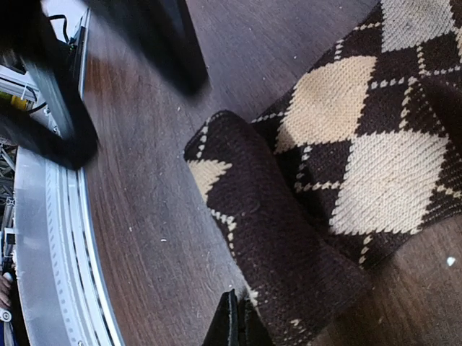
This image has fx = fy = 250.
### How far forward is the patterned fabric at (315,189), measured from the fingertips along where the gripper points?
1.0 centimeters.

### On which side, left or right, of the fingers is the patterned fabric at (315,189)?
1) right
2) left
1

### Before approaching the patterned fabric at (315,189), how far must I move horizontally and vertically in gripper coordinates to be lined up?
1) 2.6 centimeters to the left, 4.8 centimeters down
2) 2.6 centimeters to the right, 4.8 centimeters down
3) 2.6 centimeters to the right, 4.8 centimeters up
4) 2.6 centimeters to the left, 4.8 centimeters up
3

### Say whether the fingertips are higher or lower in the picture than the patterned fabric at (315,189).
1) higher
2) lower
2

